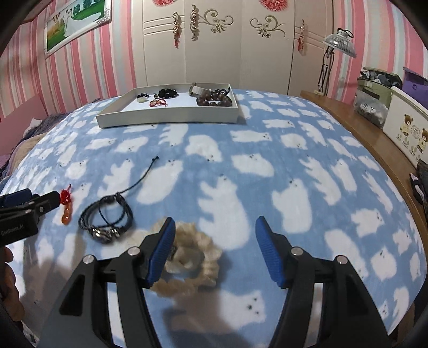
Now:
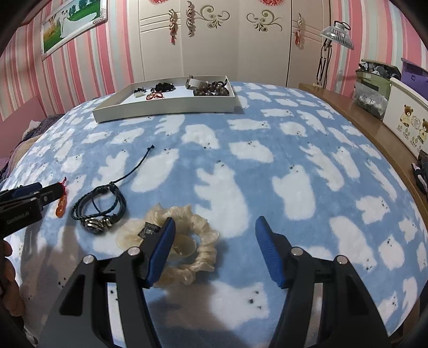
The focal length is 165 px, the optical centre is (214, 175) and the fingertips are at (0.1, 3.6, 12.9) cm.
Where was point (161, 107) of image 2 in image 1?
[165, 116]
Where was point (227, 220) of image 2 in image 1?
[229, 233]
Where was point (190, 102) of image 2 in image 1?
[194, 112]
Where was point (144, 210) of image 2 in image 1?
[150, 222]
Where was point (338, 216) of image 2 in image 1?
[333, 229]
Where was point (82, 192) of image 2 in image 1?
[88, 200]
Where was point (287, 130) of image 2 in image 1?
[288, 142]
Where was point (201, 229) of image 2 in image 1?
[205, 246]
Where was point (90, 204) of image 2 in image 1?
[97, 213]
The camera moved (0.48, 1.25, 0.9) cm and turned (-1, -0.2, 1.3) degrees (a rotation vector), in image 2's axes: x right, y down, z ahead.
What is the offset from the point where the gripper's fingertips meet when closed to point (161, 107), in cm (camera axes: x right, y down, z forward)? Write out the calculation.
In image 1: (165, 116)
Lens distortion: too large to triangulate
Estimated depth ~ 29.7 cm
Right of the camera ~ -10.6 cm
Down from the camera ~ -13.6 cm
From the fingertips = (right, down, depth) - fingertips = (-10.6, -13.6, 29.7) - (0.1, 3.6, 12.9) = (-10.7, -17.2, 16.8) cm
Between the fingers? no
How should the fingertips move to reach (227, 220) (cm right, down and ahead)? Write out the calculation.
In image 1: (229, 233)
Lens distortion: small
Without the rotation = (229, 233) rotated by (1, 0.2, -1.3) degrees = (231, 229)
Disparity in y = 229 - 220 = 9 px, too small to triangulate
Estimated depth ~ 14.4 cm
Right of the camera = (x - centre x) * depth / focal length = (227 - 214) * 14.4 / 165 = 1.1 cm
Down from the camera = (y - centre y) * depth / focal length = (220 - 175) * 14.4 / 165 = 3.9 cm
From the fingertips = (right, down, depth) - fingertips = (1.1, 3.9, 14.4) - (0.1, 3.6, 12.9) = (1.0, 0.3, 1.5) cm
Between the fingers? maybe
